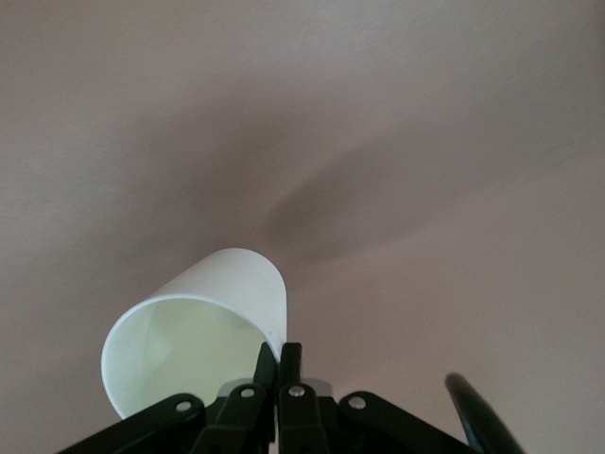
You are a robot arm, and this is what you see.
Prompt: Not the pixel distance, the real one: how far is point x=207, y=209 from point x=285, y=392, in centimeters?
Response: 16.9 centimeters

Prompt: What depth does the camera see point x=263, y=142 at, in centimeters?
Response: 24.3 centimeters

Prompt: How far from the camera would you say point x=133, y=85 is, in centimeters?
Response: 22.7 centimeters

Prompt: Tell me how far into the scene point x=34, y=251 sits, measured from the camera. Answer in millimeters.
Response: 267 millimeters

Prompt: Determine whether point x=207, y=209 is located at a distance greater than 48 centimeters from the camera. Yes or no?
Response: no

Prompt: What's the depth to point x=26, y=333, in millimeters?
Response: 293 millimeters

